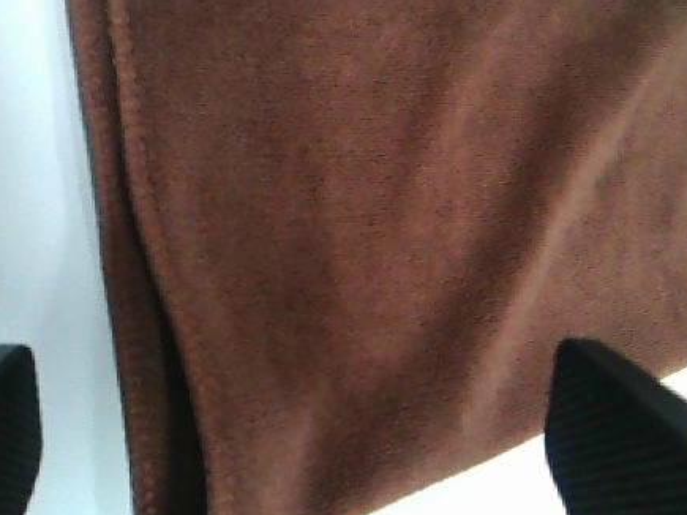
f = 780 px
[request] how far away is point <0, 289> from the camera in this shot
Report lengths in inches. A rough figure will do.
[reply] Around 6 inches.
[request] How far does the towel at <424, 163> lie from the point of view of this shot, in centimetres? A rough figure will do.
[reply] 22 centimetres from the camera.
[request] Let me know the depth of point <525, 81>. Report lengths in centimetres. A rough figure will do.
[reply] Point <525, 81> sits about 25 centimetres away.
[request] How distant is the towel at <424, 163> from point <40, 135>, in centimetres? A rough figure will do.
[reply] Just about 11 centimetres.
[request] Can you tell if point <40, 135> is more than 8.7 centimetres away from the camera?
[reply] Yes
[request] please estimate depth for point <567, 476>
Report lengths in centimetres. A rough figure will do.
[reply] Maybe 12 centimetres.
